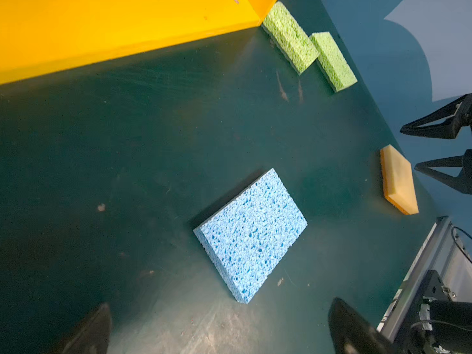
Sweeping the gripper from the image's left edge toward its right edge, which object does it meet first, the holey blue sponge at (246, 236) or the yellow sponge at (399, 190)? the holey blue sponge
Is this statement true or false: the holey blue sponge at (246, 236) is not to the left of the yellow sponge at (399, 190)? false
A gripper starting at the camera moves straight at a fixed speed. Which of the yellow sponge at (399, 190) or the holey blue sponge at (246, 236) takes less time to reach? the holey blue sponge
